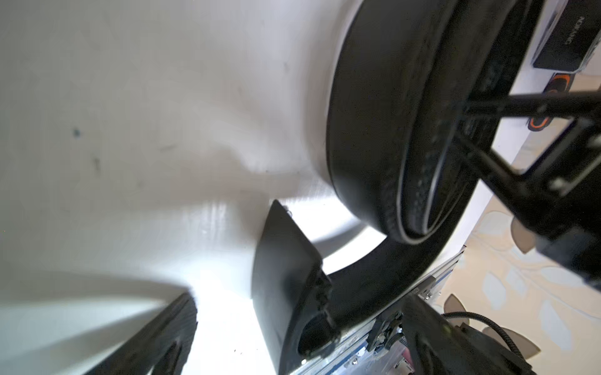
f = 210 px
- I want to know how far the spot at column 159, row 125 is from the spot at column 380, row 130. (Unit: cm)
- About 6.9 cm.
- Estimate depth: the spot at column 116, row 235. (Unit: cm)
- Somewhere near 6.6 cm.
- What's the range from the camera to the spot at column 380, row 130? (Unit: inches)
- 2.8 in or so.
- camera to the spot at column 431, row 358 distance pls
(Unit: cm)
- Its depth is about 7.9 cm.
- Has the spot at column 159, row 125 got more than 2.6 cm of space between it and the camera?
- Yes.
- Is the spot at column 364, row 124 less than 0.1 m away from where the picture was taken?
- Yes.
